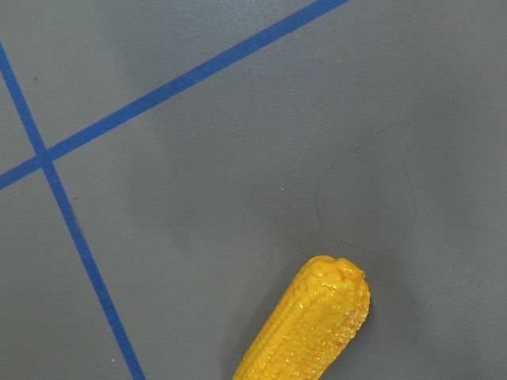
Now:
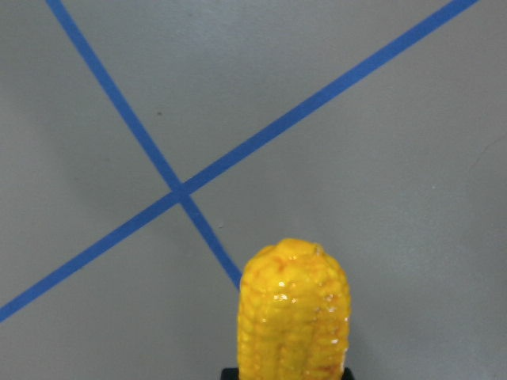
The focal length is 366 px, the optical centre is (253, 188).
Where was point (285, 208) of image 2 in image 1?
[137, 189]
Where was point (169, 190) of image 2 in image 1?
[34, 154]
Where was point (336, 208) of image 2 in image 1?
[185, 197]
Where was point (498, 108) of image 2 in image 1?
[360, 117]
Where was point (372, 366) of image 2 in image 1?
[201, 368]
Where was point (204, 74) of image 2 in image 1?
[80, 44]
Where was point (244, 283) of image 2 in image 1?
moved
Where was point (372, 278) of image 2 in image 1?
[212, 276]
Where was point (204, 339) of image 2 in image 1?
[47, 307]
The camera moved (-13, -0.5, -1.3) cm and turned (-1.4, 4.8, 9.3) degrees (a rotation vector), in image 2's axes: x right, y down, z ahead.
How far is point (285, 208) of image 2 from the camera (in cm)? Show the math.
Match in image 1: (137, 189)
Lens distortion: small
Corrected for the turn = (137, 189) rotated by (1.4, -4.8, -9.3) degrees = (103, 202)
Shift in x = 103 - 285 = -182 px
Pixels from centre = 103 - 253 = -150 px
Depth = (focal length * move right - pixels from centre * move ahead) / shift = (366 * (-13) - (-150) * (-1.3)) / (-182) = (-4758 - 195) / (-182) = -4953 / (-182) = 27.2 cm
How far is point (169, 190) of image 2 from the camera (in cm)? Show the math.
Match in image 1: (34, 154)
Lens distortion: small
Corrected for the turn = (34, 154) rotated by (1.4, -4.8, -9.3) degrees = (-14, 183)
Shift in x = -14 - 169 = -183 px
Pixels from centre = -14 - 253 = -267 px
Depth = (focal length * move right - pixels from centre * move ahead) / shift = (366 * (-13) - (-267) * (-1.3)) / (-183) = (-4758 - 347.1) / (-183) = -5105.1 / (-183) = 27.9 cm
